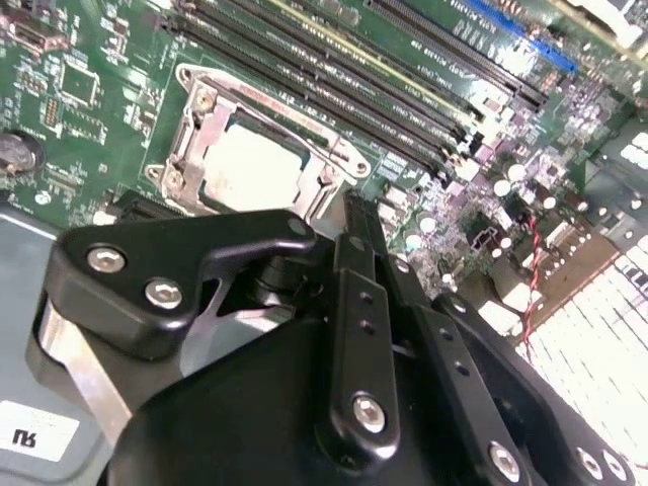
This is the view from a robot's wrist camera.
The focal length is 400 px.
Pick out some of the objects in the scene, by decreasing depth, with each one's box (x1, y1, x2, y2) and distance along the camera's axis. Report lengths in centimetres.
red twisted wire: [522, 216, 541, 362]; 21.1 cm
green motherboard: [0, 0, 648, 292]; 18.4 cm

